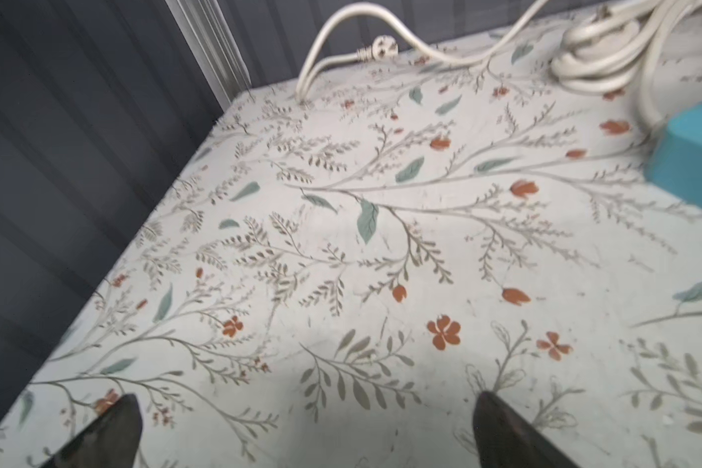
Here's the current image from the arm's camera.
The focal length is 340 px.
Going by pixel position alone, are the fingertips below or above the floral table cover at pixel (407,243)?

below

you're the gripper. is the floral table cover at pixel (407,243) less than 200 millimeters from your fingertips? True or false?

true

